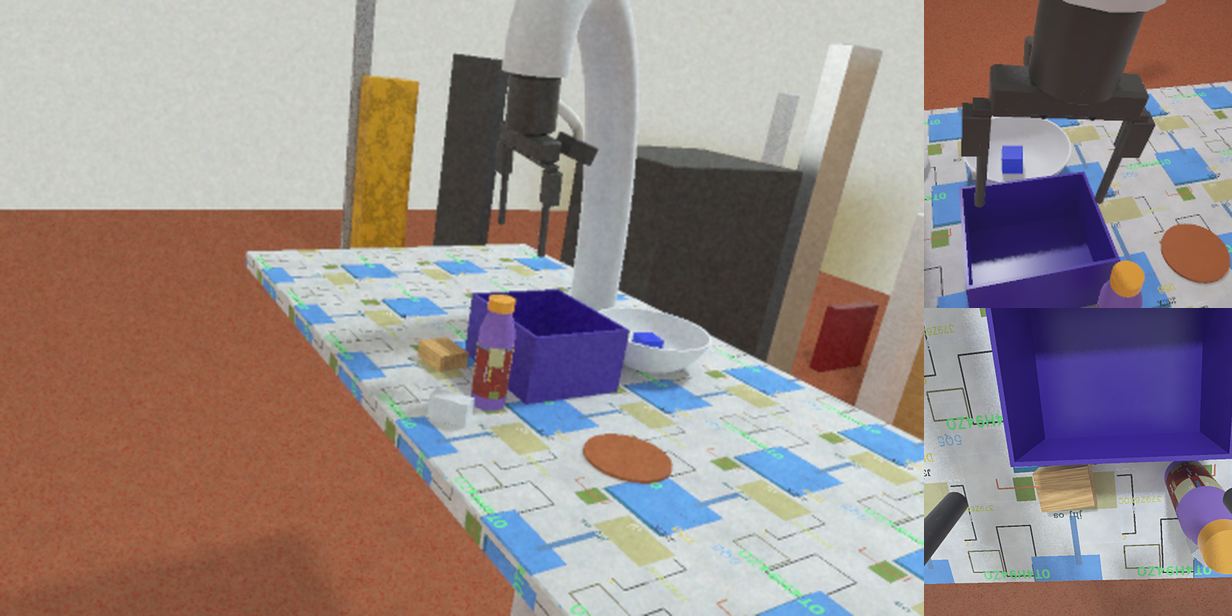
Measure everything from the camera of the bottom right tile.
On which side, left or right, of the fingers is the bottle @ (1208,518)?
Right
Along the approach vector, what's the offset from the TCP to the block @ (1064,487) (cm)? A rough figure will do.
16 cm
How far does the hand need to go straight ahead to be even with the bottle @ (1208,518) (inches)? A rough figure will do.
2 in
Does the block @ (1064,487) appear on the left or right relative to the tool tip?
Left
